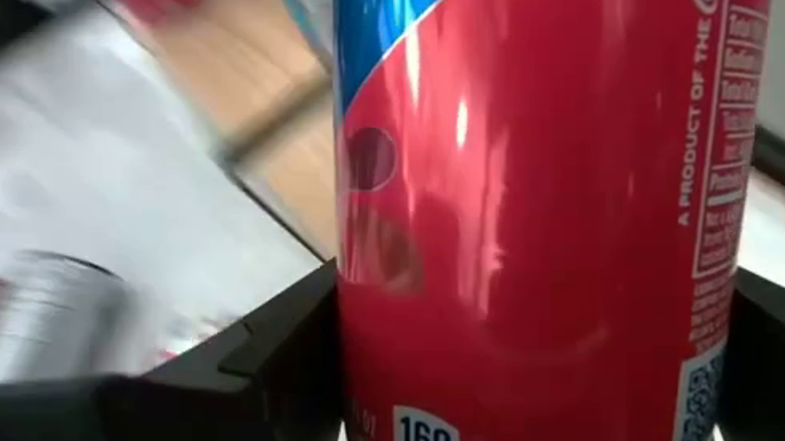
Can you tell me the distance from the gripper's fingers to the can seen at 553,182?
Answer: 2.0 in, roughly.
